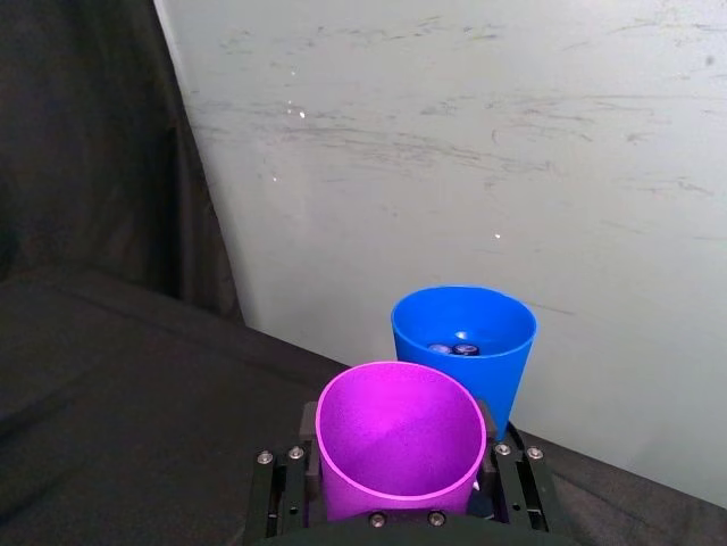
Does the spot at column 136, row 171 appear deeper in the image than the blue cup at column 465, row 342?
yes

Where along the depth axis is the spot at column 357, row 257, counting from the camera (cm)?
75.7 centimeters

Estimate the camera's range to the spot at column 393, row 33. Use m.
0.549 meters

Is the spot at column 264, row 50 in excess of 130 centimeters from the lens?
no

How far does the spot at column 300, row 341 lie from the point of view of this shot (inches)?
38.1 inches

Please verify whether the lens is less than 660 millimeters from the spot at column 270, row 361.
yes

